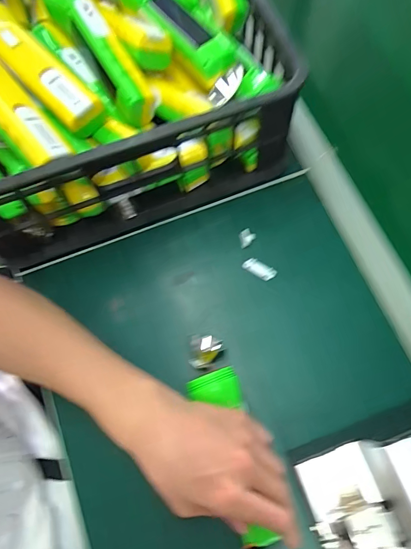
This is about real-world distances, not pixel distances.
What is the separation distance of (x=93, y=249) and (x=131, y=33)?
0.789 feet

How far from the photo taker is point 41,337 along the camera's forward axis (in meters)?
0.355

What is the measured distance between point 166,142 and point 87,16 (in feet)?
0.539

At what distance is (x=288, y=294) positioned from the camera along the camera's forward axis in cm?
42.3

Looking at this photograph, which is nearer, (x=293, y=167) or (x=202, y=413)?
(x=202, y=413)

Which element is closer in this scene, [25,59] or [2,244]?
[25,59]

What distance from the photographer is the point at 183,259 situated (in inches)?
18.01

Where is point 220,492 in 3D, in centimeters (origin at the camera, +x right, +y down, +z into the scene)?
(1.2, 17.0, 26.9)

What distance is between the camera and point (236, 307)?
0.424m

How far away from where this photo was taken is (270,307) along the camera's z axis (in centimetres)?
42.0

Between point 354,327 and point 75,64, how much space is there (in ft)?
1.426

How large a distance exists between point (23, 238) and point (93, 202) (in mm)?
106

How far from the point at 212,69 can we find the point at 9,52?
20.1 cm

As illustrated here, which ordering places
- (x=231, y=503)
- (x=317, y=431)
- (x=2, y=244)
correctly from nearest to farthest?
(x=231, y=503), (x=317, y=431), (x=2, y=244)

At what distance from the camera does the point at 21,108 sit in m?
0.369

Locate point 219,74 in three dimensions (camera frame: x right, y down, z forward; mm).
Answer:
(17, -207, 393)

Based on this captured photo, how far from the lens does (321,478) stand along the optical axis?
0.285m

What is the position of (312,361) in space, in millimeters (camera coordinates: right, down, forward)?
(123, 100, 393)

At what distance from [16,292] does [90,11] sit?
301mm

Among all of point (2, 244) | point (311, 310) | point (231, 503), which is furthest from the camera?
point (2, 244)

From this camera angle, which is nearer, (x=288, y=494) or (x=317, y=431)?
(x=288, y=494)

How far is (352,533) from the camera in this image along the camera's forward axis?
0.813 feet

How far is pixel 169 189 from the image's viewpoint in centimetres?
47.5
